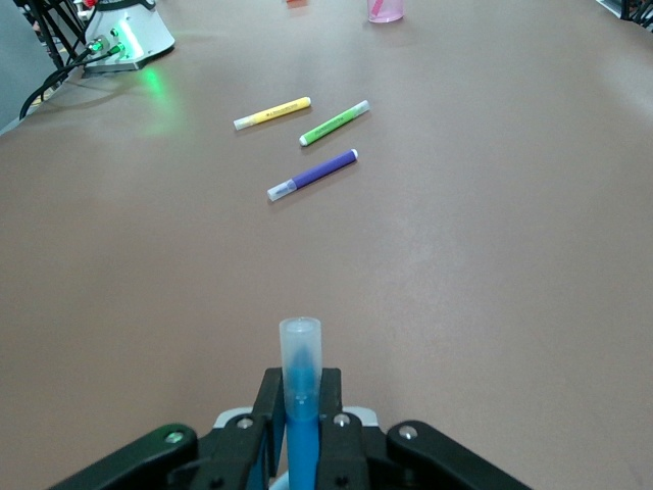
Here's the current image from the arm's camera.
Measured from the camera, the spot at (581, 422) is two hundred seventy-three millimetres away.
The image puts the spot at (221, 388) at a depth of three hundred thirty-three millimetres.
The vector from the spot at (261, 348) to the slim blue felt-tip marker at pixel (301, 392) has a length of two hundred nineteen millimetres.
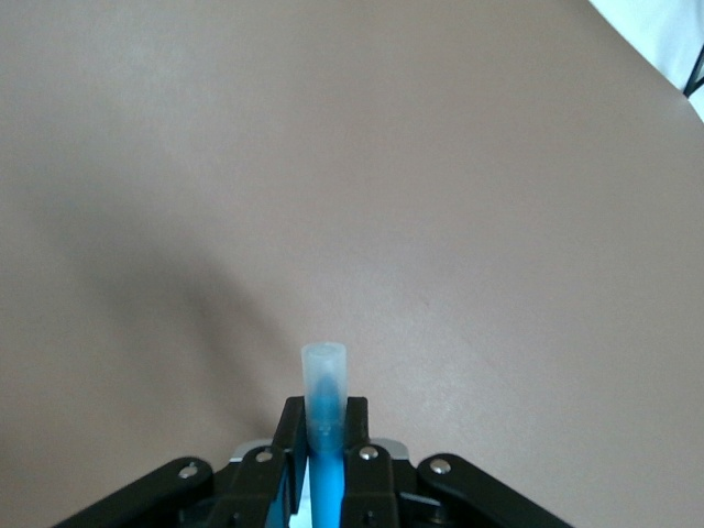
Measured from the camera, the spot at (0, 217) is three hundred twenty-three millimetres away.
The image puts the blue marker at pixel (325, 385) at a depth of one hundred forty-three millimetres.
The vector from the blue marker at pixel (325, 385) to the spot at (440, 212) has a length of two hundred fifty-two millimetres.
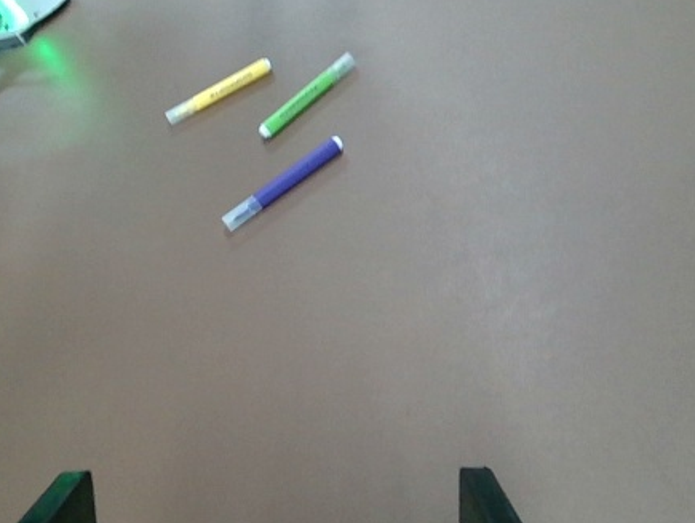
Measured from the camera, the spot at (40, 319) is five hundred fifty-three millimetres away.
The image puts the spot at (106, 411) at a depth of four hundred sixty-six millimetres.
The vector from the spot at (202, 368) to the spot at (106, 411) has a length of eighty-one millimetres.
